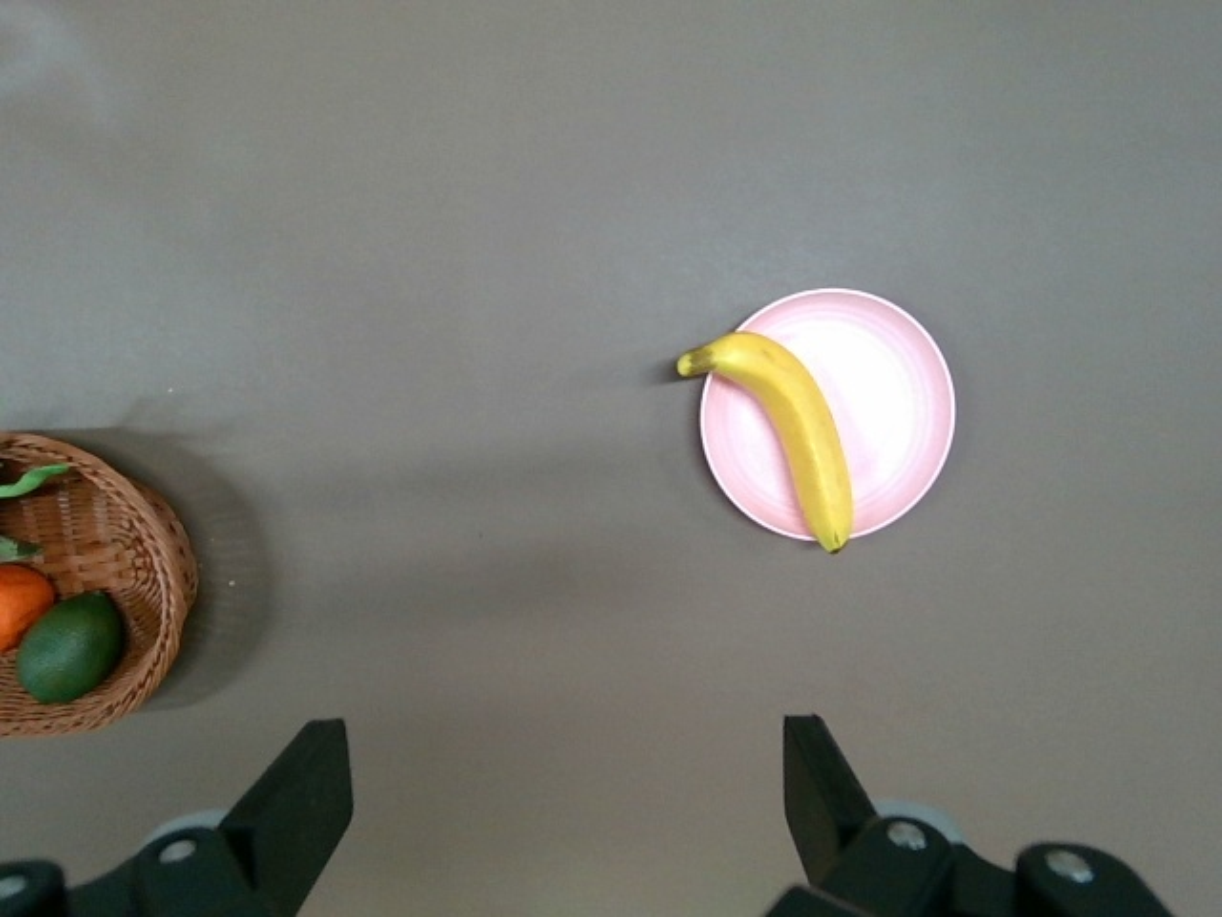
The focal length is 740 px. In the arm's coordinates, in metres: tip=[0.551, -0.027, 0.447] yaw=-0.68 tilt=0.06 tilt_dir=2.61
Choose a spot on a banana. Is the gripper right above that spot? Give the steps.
Banana: pixel (749, 358)
Going straight down, the gripper lands at: (630, 465)
Offset right in the picture ≈ 0.091 m
Offset up in the picture ≈ 0.085 m
Picture right, in the arm's axes = (cos(yaw), sin(yaw)) = (cos(-0.68), sin(-0.68)) = (0.778, -0.629)
Picture up, in the arm's axes = (-sin(yaw), cos(yaw)) = (0.629, 0.778)
Move = offset right * picture right + offset up * picture up = 0.091 * (0.778, -0.629) + 0.085 * (0.629, 0.778) = (0.124, 0.009) m
New position = tip + move = (0.551, -0.027) + (0.124, 0.009) = (0.675, -0.018) m
Length of the move = sqrt(0.124^2 + 0.009^2) = 0.124 m
Lined up (within 0.02 m)? 0.124 >= 0.02, so no
